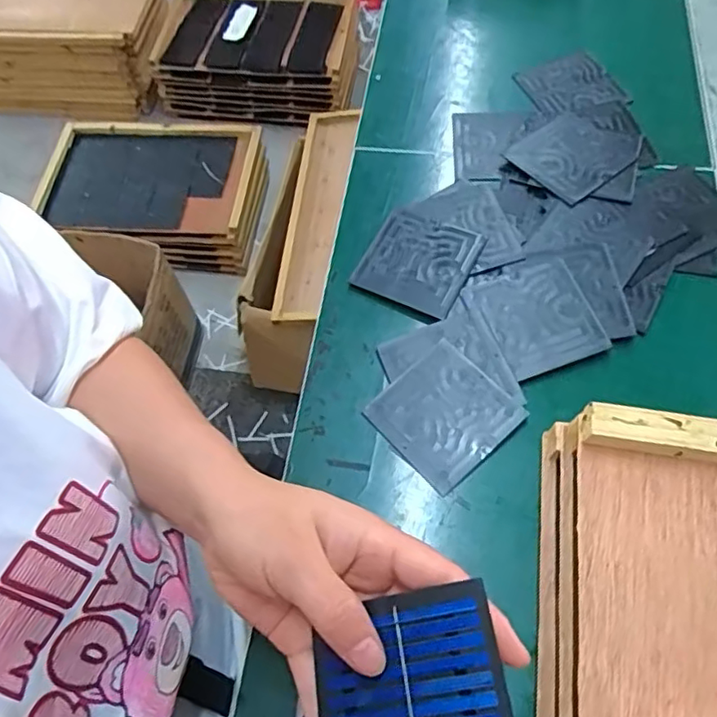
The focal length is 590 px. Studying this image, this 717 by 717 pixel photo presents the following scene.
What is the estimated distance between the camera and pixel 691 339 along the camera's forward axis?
416 millimetres

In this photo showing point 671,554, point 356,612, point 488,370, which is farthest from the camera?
point 488,370

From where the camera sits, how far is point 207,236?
1255mm

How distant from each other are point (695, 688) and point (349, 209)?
389 mm

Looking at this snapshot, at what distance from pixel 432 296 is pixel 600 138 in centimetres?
21.0

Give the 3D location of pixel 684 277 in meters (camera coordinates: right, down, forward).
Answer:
(0.241, -0.060, 0.438)

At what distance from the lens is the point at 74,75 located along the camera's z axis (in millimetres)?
1483

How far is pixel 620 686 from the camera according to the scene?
0.278 meters

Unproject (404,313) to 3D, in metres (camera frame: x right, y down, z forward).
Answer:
(0.035, -0.033, 0.445)

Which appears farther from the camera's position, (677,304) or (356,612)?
(677,304)

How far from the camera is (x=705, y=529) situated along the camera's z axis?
310 millimetres

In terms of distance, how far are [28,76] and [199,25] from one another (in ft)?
1.457

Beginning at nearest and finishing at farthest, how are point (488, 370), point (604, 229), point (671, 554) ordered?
point (671, 554) < point (488, 370) < point (604, 229)

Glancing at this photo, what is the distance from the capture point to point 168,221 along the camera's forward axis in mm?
1283

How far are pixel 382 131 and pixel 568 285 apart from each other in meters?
0.224

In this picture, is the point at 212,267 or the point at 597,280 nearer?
the point at 597,280

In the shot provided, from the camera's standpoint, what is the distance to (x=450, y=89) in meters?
0.556

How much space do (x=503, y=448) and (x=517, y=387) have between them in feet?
0.142

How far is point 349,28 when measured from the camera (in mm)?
1460

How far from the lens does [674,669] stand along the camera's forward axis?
282mm

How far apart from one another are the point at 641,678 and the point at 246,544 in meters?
0.196

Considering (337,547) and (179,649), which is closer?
(337,547)

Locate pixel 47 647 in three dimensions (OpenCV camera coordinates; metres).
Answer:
(-0.141, 0.131, 0.270)
